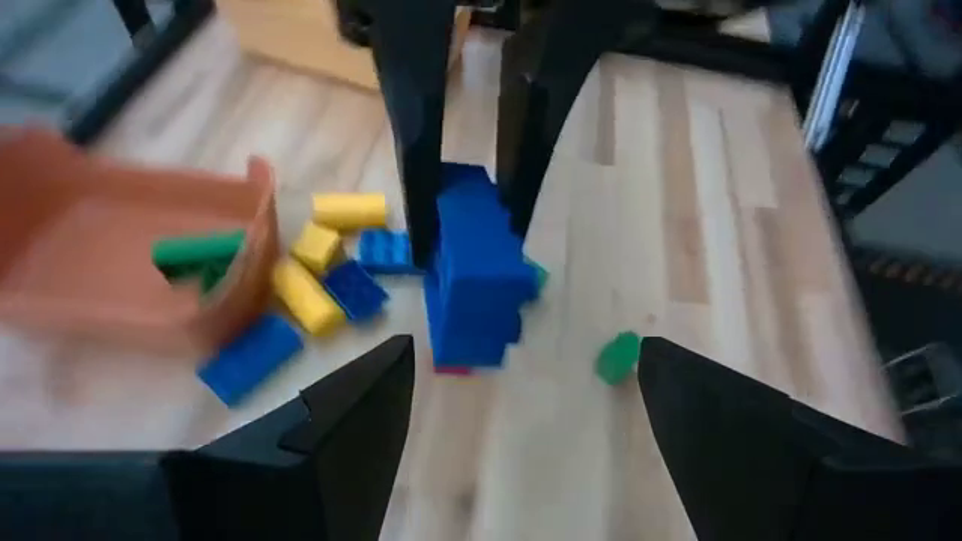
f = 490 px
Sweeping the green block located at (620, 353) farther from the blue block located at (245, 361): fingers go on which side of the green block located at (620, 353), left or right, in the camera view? left
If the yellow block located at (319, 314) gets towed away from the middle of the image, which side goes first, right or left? left
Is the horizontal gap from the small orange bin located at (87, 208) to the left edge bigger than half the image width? no
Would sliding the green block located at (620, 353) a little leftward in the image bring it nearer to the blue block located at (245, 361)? yes
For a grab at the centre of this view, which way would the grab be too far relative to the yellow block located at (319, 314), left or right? right
